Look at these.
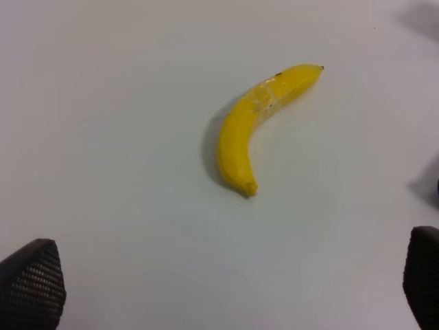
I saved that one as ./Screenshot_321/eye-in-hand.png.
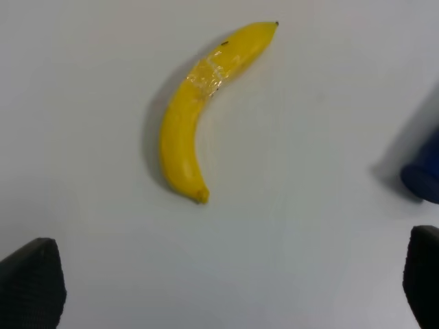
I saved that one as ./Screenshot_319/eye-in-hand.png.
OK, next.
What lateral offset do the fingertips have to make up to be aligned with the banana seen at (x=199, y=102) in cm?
left 2.0
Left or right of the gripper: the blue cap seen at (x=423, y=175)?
right
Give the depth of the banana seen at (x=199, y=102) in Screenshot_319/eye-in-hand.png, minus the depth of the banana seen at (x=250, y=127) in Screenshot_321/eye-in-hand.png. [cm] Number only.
-6.6
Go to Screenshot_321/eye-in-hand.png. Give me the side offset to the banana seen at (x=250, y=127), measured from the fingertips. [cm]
right 3.0
